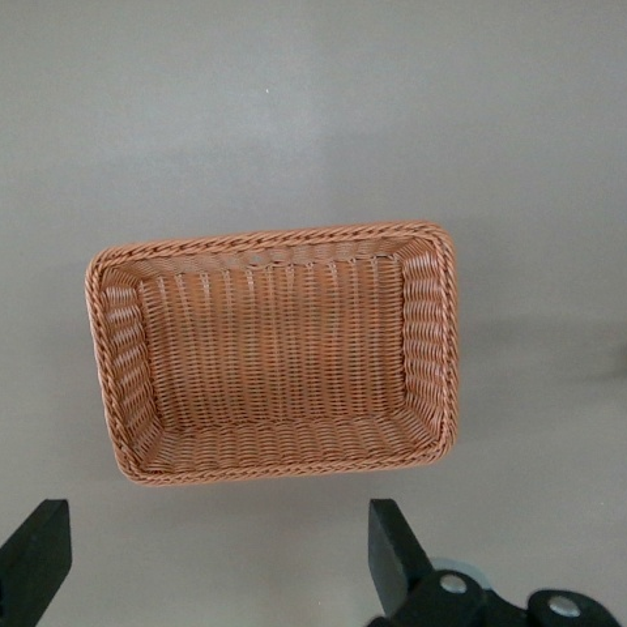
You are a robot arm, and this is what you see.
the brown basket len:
340mm.
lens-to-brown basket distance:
459mm.
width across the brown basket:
238mm.
